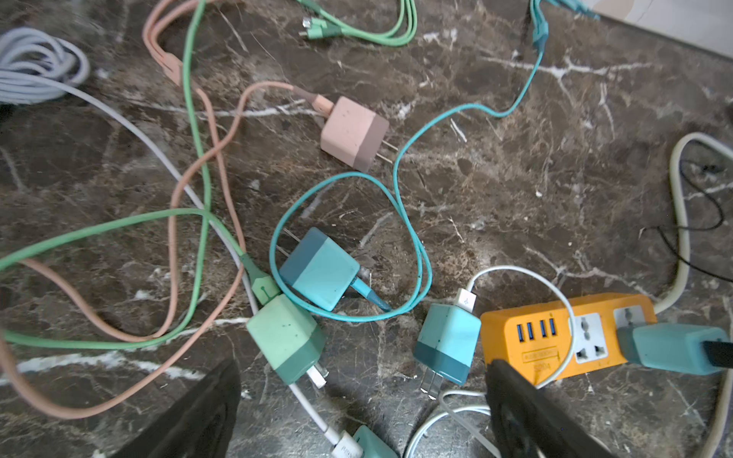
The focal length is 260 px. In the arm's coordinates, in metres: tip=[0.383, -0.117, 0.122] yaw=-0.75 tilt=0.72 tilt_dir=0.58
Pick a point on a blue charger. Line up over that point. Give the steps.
Blue charger: pixel (319, 269)
Going straight down, the gripper lands at: (331, 332)
Error right in the picture ≈ -0.013 m
Error up in the picture ≈ 0.043 m
Picture right, in the arm's axes = (cos(yaw), sin(yaw)) = (cos(-0.75), sin(-0.75)) = (0.732, -0.682)
Picture up, in the arm's axes = (-sin(yaw), cos(yaw)) = (0.682, 0.732)
Move = error right × picture right + error up × picture up = -0.013 × (0.732, -0.682) + 0.043 × (0.682, 0.732) = (0.020, 0.040) m
Target = tip + move = (0.383, -0.117) + (0.020, 0.040) = (0.403, -0.077) m
Length of the move = √(0.020² + 0.040²) = 0.045 m
Lined up to begin with (within 0.02 m)? 0.045 ≥ 0.02, so no
